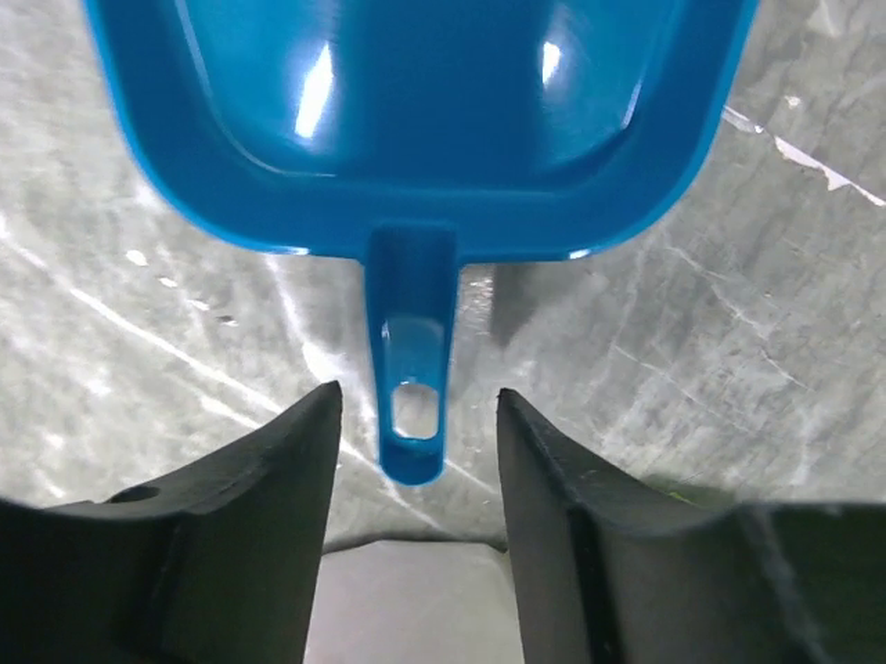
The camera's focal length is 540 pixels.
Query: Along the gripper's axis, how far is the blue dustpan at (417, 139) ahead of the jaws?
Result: 3.4 centimetres.
